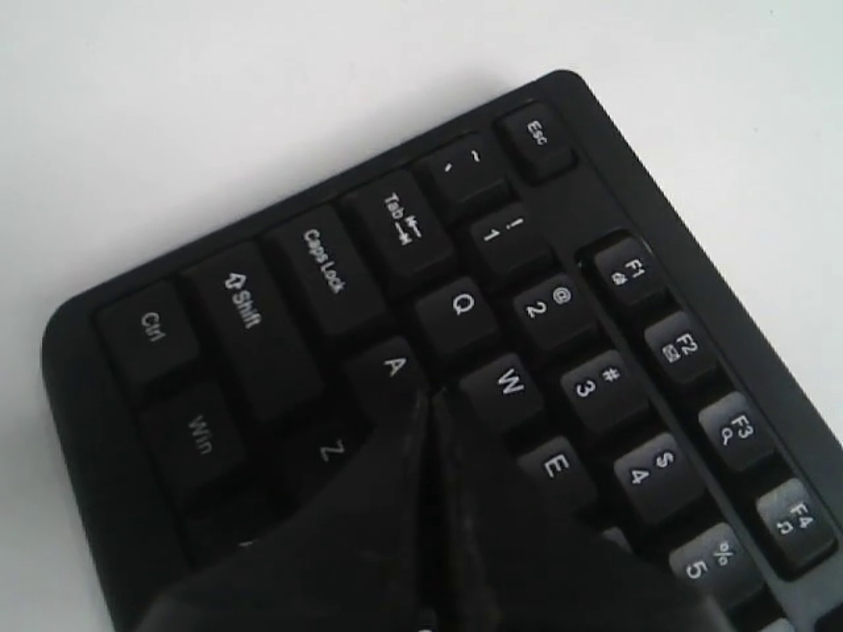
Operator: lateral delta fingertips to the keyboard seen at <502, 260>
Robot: Something like 0.017 m right.
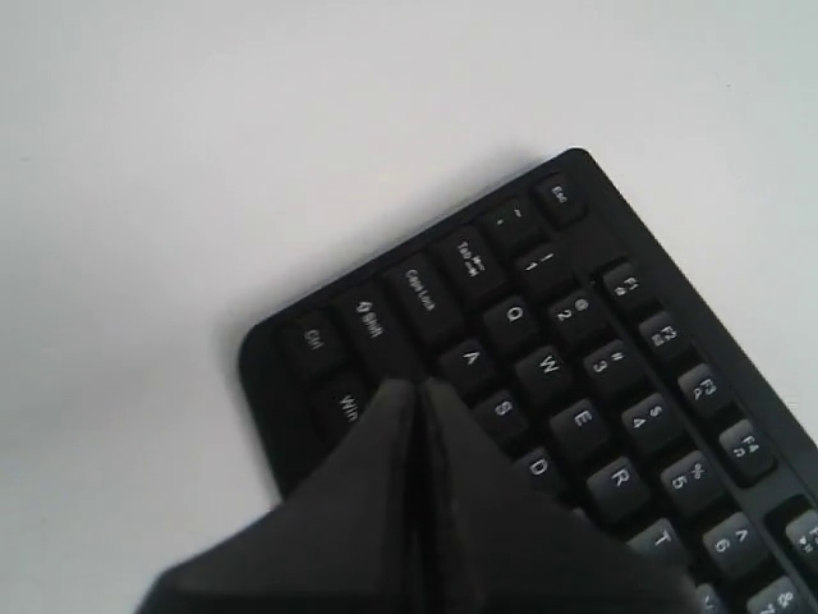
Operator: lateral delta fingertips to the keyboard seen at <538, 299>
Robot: Something like 0.042 m right.
